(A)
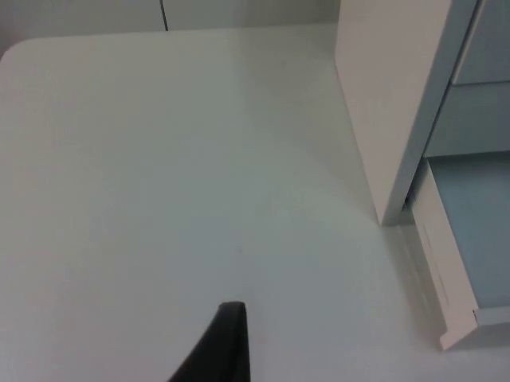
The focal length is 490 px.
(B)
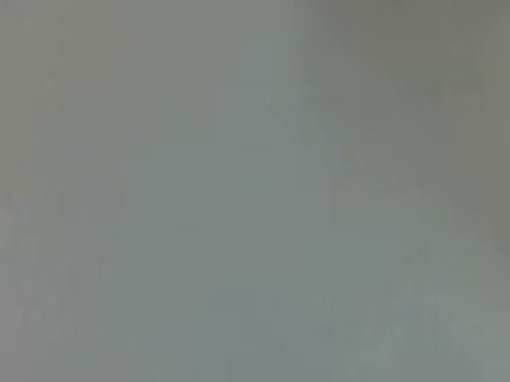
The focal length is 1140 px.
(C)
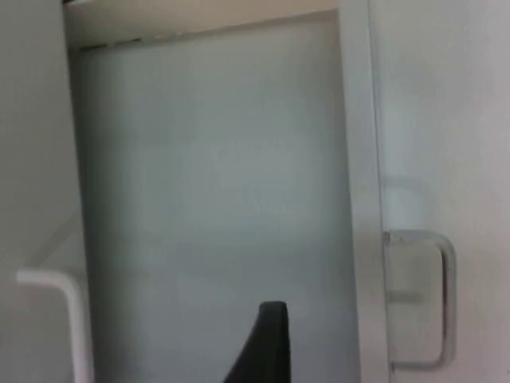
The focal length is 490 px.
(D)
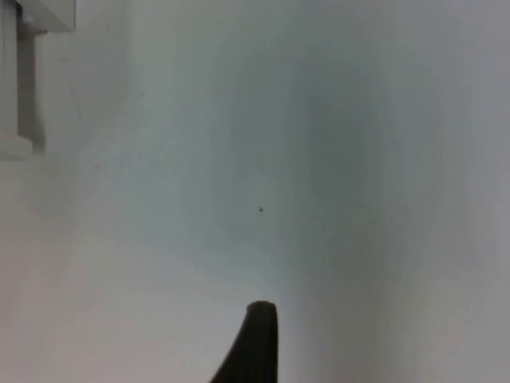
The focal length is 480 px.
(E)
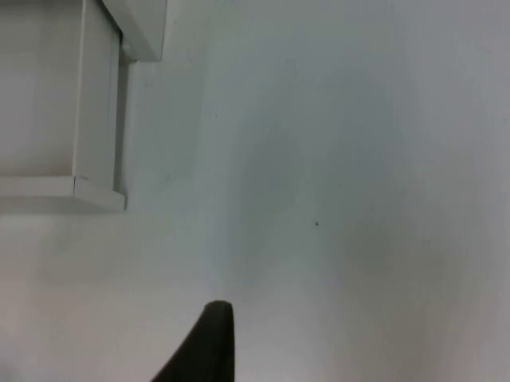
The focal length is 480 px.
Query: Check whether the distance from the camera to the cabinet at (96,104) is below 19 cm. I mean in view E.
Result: No
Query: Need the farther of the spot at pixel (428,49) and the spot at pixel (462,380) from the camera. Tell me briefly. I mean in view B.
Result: The spot at pixel (428,49) is more distant.
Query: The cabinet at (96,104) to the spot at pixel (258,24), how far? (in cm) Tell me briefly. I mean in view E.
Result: Roughly 14.3 cm in a straight line.
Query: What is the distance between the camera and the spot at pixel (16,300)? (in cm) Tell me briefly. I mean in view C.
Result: The depth is 19.8 cm.
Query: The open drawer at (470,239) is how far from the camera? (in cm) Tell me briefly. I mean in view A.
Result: It's 44.6 cm away.
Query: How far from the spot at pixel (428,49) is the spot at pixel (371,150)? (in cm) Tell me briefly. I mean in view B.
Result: approx 7.9 cm
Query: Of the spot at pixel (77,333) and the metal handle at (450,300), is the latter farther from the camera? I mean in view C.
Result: Yes
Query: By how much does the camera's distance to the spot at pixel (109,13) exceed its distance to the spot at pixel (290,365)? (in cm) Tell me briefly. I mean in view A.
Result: I'd say 23.2 cm.
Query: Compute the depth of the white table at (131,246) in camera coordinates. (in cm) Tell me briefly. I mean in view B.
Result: Depth: 51.0 cm.
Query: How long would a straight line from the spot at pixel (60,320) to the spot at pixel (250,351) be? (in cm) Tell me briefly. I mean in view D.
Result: ~26.5 cm
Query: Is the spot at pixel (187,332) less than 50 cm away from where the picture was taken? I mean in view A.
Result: Yes
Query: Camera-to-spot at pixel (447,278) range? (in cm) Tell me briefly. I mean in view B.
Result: Somewhere near 49.1 cm.
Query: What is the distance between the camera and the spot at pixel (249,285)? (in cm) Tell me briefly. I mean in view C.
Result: The spot at pixel (249,285) sits about 30.1 cm away.
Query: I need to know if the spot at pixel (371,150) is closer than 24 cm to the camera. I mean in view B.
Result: No
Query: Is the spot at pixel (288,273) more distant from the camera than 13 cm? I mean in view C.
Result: Yes
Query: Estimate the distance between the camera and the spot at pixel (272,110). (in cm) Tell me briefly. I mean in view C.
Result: Close to 28.8 cm.
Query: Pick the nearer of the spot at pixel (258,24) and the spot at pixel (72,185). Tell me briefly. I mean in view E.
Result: It's the spot at pixel (72,185).
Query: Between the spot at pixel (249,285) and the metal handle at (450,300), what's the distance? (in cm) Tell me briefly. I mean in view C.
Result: Close to 11.4 cm.
